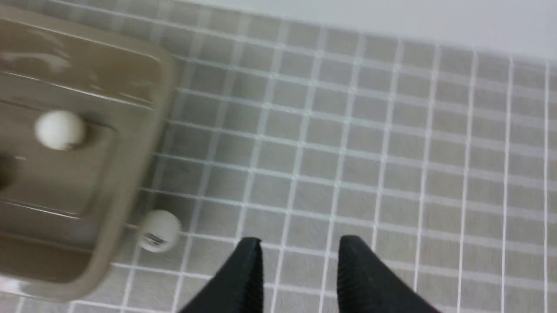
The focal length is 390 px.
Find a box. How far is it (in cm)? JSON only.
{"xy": [131, 174], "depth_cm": 32.8}
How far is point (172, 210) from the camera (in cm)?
41.3
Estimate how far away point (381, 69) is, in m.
0.475
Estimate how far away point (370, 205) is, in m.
0.433
